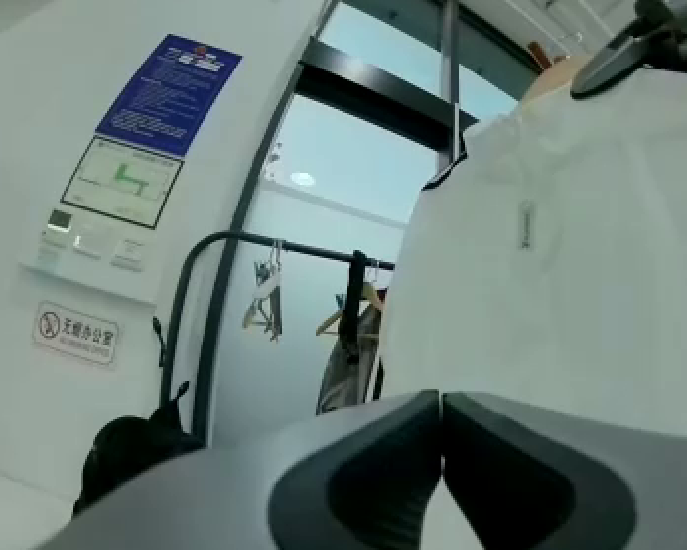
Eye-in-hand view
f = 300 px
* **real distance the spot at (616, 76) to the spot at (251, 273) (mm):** 1140
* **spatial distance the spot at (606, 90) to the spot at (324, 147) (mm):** 1344
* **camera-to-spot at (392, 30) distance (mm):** 1753
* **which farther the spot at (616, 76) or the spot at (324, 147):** spot at (324, 147)
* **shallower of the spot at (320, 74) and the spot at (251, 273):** spot at (251, 273)
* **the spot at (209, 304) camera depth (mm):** 1009
